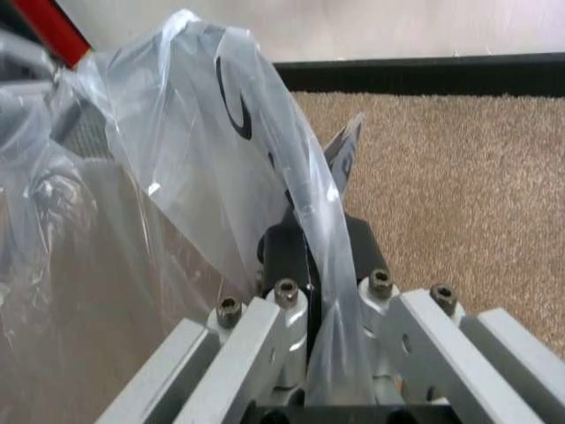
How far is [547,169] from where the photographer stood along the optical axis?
1.158 ft

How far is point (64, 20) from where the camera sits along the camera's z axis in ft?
2.443

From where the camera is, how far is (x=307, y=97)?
544mm

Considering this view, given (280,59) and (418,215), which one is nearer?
(418,215)

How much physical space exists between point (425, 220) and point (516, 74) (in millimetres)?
187

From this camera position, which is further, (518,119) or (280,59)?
(280,59)

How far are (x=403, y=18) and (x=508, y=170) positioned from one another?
206 millimetres

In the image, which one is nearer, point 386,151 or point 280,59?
point 386,151

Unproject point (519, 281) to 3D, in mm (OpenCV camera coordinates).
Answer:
(273, 57, 323)

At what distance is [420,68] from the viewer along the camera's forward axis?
428 millimetres

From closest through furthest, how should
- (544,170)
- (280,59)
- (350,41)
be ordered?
(544,170)
(350,41)
(280,59)

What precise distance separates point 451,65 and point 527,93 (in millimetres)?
100

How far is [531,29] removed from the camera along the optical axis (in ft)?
1.126

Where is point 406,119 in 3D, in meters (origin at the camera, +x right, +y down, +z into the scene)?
(0.201, -0.113, 0.454)

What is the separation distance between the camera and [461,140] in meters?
0.408

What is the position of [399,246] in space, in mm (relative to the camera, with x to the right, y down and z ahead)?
(163, 32, 389)

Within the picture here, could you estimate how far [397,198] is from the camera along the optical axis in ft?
1.360

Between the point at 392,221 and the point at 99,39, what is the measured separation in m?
0.786

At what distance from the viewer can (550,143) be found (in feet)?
1.184

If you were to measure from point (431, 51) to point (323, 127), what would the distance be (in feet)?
0.598

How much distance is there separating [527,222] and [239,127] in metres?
0.379

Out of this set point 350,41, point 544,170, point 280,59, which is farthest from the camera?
point 280,59

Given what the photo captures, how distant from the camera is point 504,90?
39.7cm
